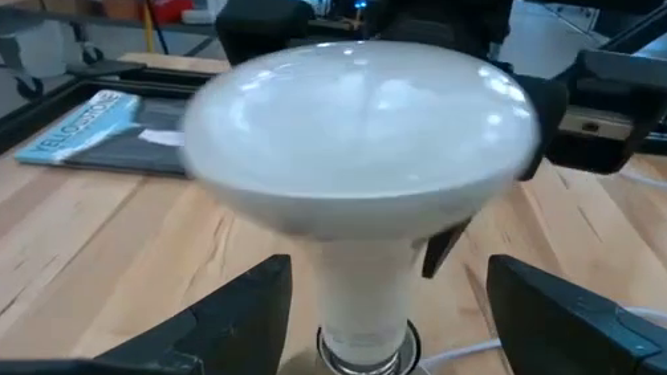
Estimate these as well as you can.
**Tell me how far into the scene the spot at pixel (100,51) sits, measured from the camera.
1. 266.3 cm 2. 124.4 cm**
1

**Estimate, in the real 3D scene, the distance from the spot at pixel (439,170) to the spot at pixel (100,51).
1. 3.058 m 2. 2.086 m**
1

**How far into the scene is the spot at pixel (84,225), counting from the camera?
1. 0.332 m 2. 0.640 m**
1

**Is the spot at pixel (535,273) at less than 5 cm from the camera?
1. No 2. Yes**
1

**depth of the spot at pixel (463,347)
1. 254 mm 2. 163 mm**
1

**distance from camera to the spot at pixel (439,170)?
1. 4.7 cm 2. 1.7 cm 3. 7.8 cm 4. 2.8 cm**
3

